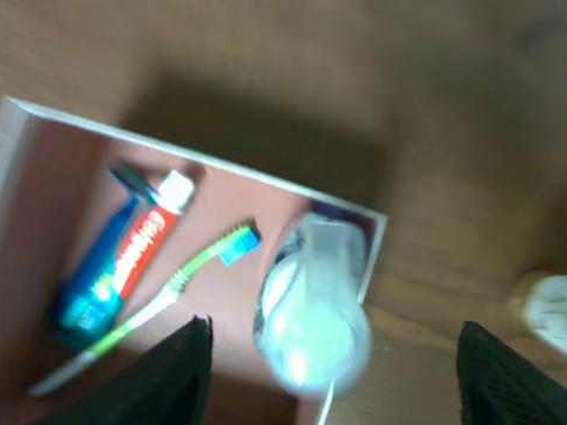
- How far forward is the frosted cap, measured from the fingertips along where the gripper points, in inches? No need to be exact.
- 7 inches
- The box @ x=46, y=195 closer than 20 inches to the fingertips? Reply YES or NO.
- YES
- Is the target, the frosted cap, left or right of where the fingers are?
- left
